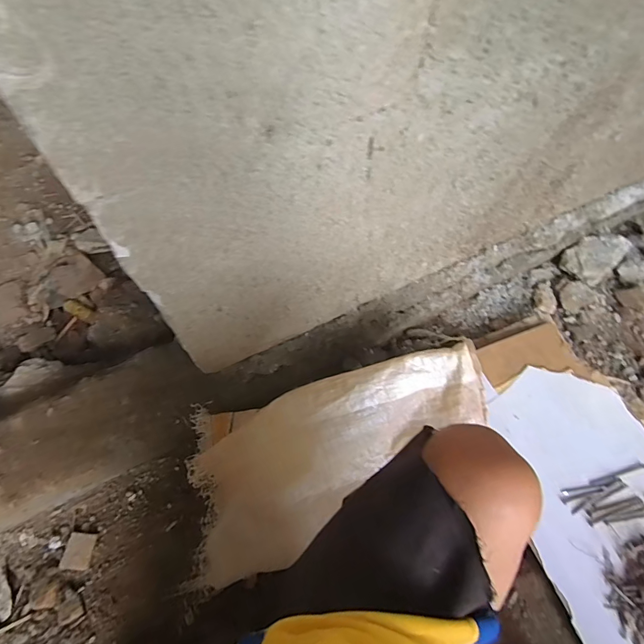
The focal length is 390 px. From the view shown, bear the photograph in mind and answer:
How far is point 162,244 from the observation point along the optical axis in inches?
16.27

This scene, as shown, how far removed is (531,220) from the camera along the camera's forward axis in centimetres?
79.7

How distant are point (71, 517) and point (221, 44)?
782mm

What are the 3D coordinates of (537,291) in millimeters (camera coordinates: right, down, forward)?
(468, -68, 851)

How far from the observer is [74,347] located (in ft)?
3.109

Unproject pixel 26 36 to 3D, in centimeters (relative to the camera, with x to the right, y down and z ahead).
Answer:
(-18.5, -17.8, 23.3)

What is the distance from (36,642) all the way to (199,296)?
0.619 meters

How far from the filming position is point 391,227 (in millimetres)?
589

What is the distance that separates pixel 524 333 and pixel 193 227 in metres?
0.644

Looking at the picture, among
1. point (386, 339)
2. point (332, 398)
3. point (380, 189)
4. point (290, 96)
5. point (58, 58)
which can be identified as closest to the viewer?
point (58, 58)

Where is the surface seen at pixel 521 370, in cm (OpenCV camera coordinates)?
(37.2, 8.9, 73.8)

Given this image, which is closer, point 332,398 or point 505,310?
point 332,398

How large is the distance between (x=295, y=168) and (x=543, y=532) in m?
0.653

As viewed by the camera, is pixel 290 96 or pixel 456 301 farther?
pixel 456 301

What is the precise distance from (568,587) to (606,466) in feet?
0.669

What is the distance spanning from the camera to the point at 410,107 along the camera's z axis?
0.418 meters

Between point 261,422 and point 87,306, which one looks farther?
point 87,306

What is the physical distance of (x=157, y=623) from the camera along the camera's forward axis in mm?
627

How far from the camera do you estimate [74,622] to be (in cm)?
63.1

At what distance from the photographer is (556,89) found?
50.9 centimetres

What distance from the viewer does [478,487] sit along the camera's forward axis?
0.293 meters

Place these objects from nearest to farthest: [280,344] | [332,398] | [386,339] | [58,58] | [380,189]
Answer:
[58,58]
[380,189]
[332,398]
[280,344]
[386,339]

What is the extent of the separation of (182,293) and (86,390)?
394 mm
